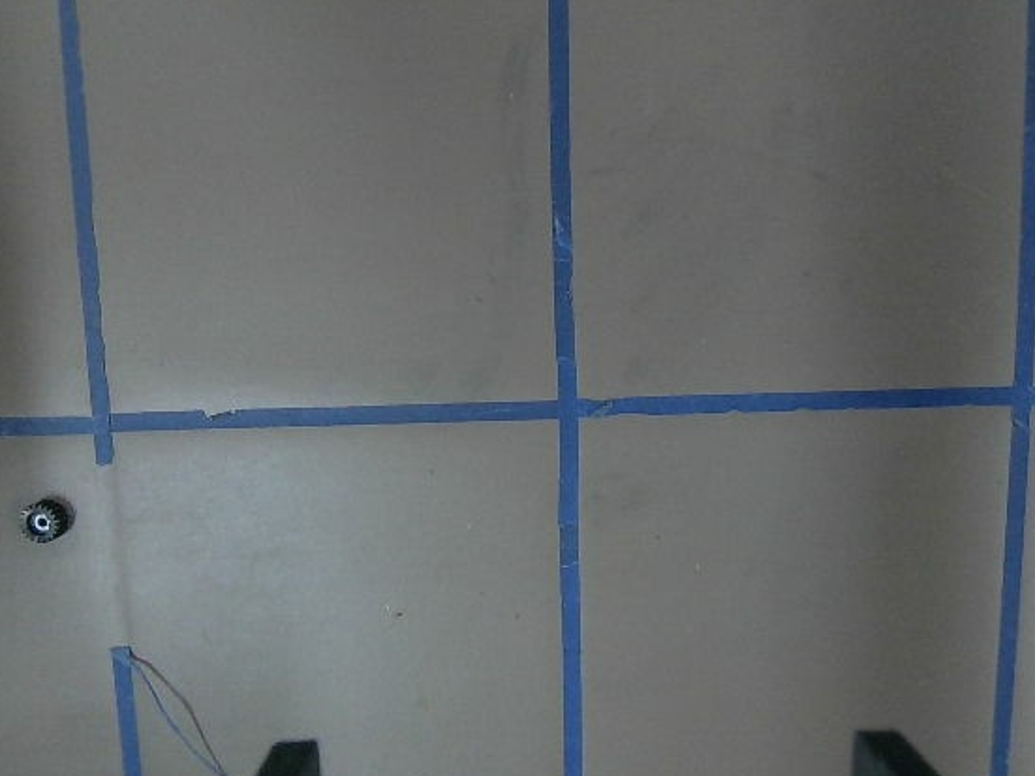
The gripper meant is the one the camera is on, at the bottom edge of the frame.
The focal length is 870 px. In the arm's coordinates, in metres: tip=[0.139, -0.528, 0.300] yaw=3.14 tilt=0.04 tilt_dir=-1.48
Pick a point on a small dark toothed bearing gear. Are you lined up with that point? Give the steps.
Small dark toothed bearing gear: at (47, 517)
Going straight down, the gripper lands at: (543, 510)
Offset right in the image ≈ -0.261 m
Offset up in the image ≈ 0.003 m
Image right, in the arm's axes = (cos(yaw), sin(yaw)) = (cos(3.14), sin(3.14)) = (-1.000, 0.002)
Image up, in the arm's axes = (-sin(yaw), cos(yaw)) = (-0.002, -1.000)
Move = offset right × image right + offset up × image up = -0.261 × (-1.000, 0.002) + 0.003 × (-0.002, -1.000) = (0.261, -0.004) m
Goal = tip + move = (0.139, -0.528) + (0.261, -0.004) = (0.400, -0.532) m
Distance to move = √(0.261² + (-0.004)²) = 0.261 m
Lined up (within 0.02 m)? 0.261 ≥ 0.02, so no
